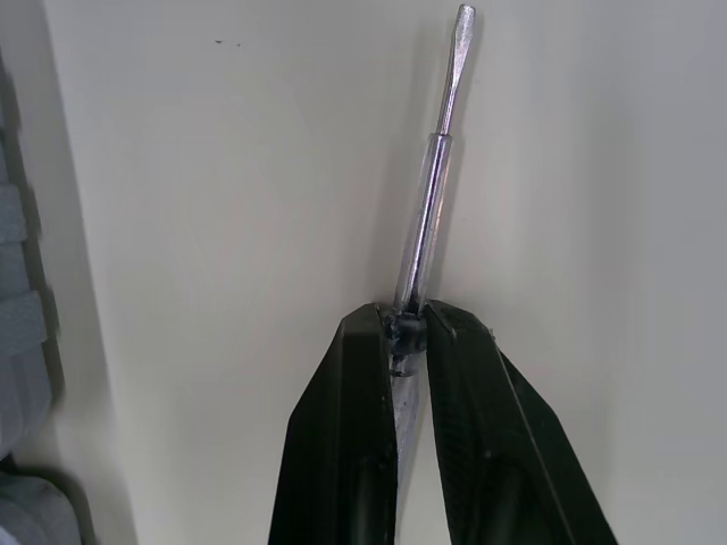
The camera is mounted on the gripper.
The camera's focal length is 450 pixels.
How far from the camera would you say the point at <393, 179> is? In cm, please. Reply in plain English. The depth of the point at <393, 179> is 9.7 centimeters.
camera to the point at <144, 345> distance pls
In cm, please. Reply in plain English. In camera coordinates, the point at <144, 345> has a depth of 10.8 centimeters.
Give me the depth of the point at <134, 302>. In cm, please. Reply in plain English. The point at <134, 302> is at a depth of 10.6 centimeters.
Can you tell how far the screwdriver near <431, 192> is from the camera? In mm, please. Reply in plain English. The depth of the screwdriver near <431, 192> is 92 millimeters.
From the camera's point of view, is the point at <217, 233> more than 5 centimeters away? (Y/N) Y
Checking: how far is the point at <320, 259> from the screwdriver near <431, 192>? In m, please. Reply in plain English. A string stretched from the point at <320, 259> to the screwdriver near <431, 192> would measure 0.029 meters.
